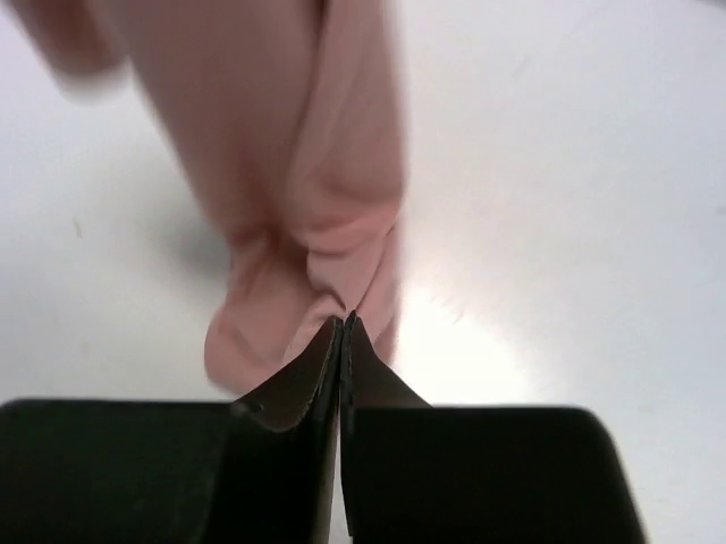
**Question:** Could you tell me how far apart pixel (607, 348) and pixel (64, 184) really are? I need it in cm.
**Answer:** 45.4 centimetres

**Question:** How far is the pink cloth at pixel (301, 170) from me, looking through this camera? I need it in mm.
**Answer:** 240 millimetres

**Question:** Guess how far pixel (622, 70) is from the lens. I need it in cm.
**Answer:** 39.4 centimetres

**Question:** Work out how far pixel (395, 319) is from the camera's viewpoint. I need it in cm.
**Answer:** 32.8 centimetres

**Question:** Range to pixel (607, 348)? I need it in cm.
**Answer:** 31.6 centimetres

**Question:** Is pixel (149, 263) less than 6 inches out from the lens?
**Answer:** no

